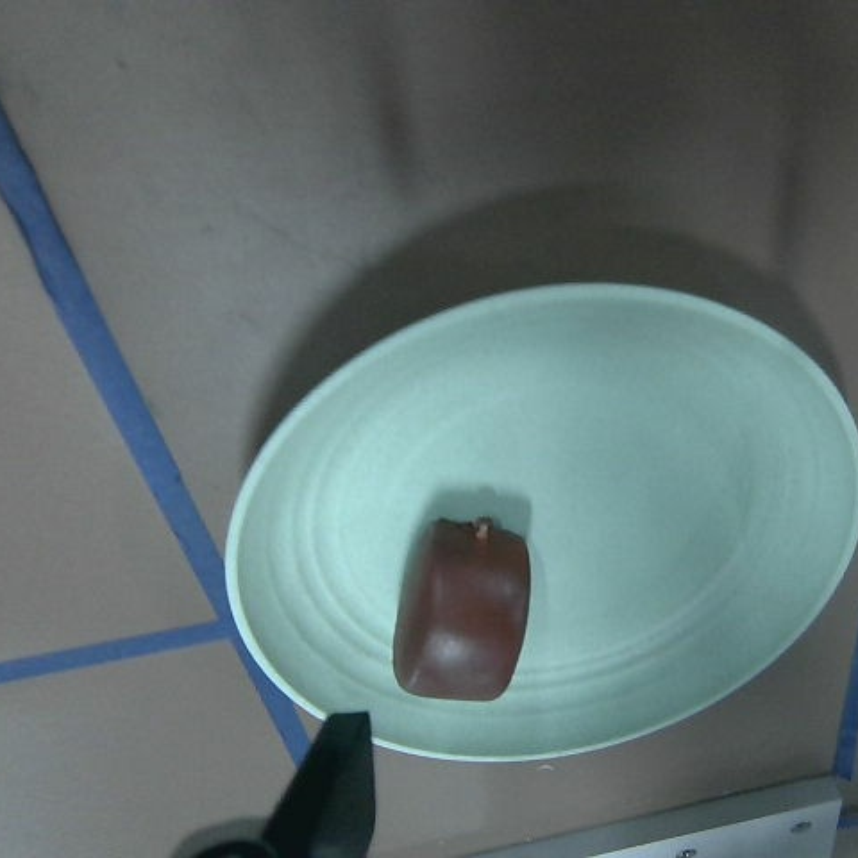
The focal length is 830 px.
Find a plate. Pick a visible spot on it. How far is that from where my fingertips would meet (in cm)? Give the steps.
Where the fingertips would meet: pixel (619, 729), depth ≈ 16.0 cm
Plate: pixel (671, 456), depth ≈ 27.2 cm
Forward = object depth − fingertip depth = 27.2 − 16.0 = 11.2 cm
Right of the fingertips ≈ 2.6 cm
Down from the fingertips ≈ -5.0 cm
Distance = √(forward² + right² + down²) = √(11.2² + 2.6² + (-5.0)²) = 12.5 cm
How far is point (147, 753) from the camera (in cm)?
31.7
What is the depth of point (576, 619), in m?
0.31
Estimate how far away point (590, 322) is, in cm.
22.4
